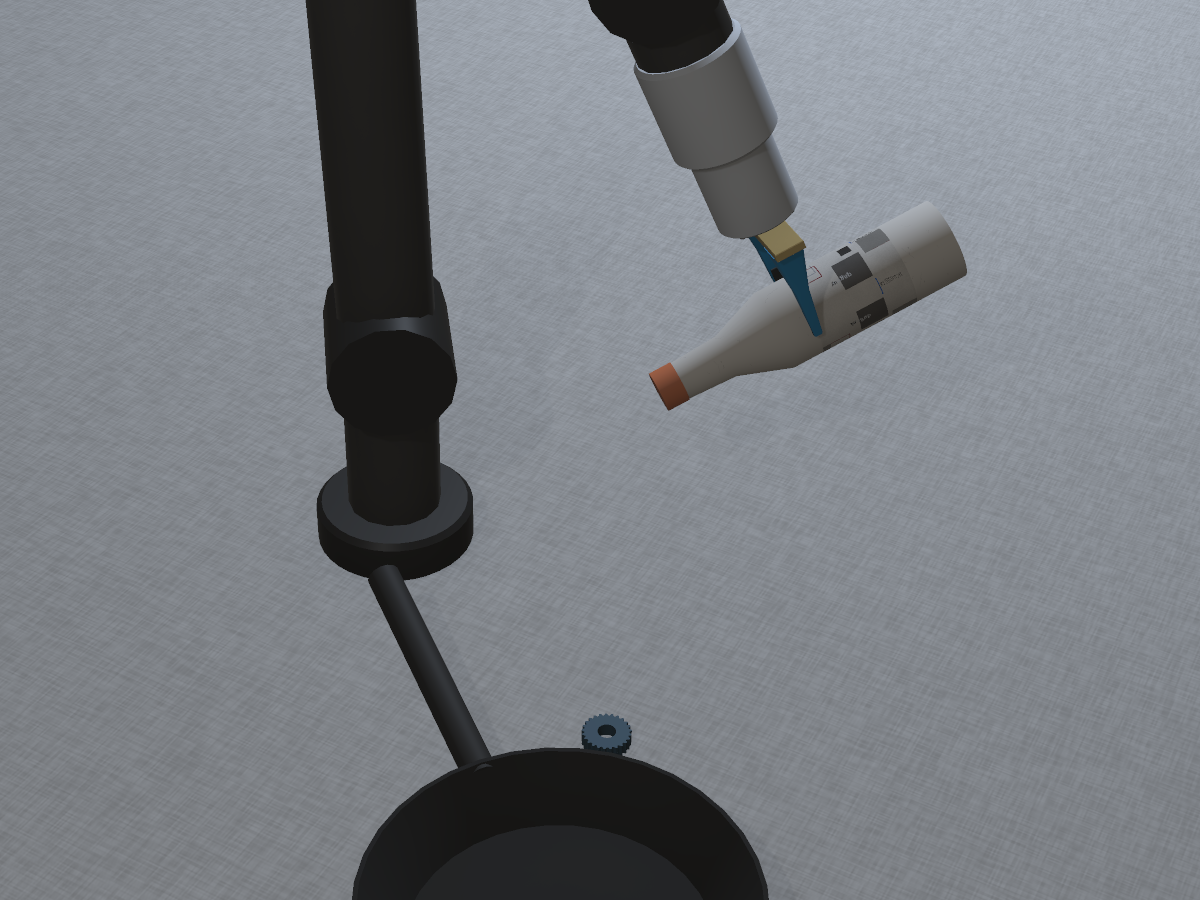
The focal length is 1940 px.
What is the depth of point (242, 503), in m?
1.47
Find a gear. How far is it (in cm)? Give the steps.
Location: (607, 728)
Endpoints: (583, 729), (631, 737)
Size in pixels = sqrt((631 - 583)**2 + (737 - 729)**2) = 49 px
Real size ~ 3.2 cm
Depth = focal length * real size / size in pixels = 1940 * 3.2 / 49 = 126.7 cm
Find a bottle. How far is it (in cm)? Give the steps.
Location: (838, 299)
Endpoints: (658, 392), (953, 234)
Size in pixels = sqrt((953 - 658)**2 + (392 - 234)**2) = 335 px
Real size ~ 23.2 cm
Depth = focal length * real size / size in pixels = 1940 * 23.2 / 335 = 134.4 cm
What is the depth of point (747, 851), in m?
1.15
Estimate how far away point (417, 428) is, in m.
1.33
